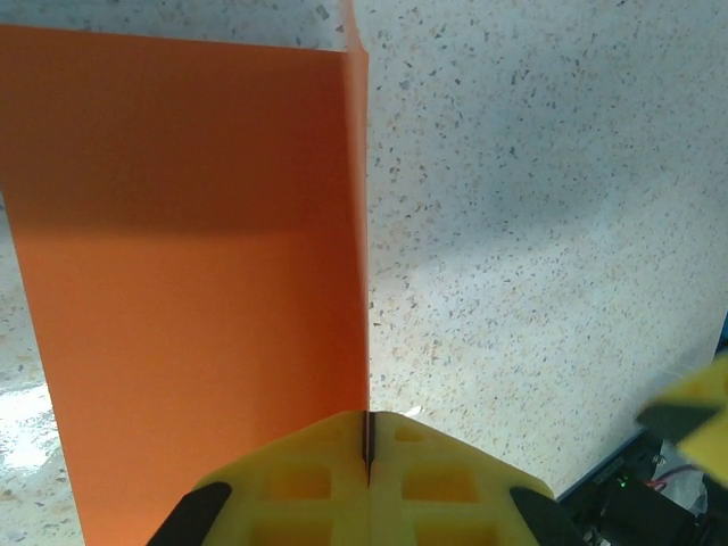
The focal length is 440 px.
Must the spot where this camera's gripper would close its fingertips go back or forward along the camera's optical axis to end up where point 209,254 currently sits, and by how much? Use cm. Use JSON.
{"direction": "forward", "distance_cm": 4.5}

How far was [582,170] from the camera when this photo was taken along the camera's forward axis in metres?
0.25

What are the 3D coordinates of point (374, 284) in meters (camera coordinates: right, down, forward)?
(0.005, 0.005, 0.186)

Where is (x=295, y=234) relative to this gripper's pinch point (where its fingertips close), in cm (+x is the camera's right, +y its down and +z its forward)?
(-2.5, -4.7, 5.8)

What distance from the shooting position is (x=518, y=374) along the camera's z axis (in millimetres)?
273

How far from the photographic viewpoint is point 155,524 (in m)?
0.16

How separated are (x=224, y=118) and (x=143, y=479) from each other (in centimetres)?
12.2

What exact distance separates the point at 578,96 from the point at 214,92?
0.19 m

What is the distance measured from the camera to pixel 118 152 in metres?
0.12

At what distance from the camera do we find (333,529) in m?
0.05

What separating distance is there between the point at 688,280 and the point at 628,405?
0.411 feet

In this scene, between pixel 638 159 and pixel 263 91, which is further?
pixel 638 159

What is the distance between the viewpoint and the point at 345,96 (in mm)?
148

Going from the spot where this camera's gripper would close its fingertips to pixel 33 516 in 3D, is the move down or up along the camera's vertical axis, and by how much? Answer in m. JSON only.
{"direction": "down", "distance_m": 0.041}

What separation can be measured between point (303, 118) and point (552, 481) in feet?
1.14

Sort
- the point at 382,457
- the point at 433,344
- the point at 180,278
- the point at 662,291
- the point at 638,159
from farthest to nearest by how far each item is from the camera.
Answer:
the point at 662,291, the point at 638,159, the point at 433,344, the point at 180,278, the point at 382,457

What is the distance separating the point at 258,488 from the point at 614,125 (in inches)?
10.83

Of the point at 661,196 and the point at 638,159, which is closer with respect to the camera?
the point at 638,159

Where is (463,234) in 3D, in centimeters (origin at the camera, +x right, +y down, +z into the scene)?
(4.7, -1.8, 20.8)

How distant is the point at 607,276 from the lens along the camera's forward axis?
304 millimetres

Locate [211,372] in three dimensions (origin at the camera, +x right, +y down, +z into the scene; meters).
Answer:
(-0.052, 0.034, 0.149)

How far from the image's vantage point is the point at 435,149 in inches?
7.23

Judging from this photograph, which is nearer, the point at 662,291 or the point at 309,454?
the point at 309,454

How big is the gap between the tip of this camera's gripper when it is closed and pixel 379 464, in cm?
2.5

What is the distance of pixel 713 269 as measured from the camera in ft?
1.39

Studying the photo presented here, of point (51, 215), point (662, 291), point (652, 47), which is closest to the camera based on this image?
point (51, 215)

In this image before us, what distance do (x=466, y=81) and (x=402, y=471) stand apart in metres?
0.16
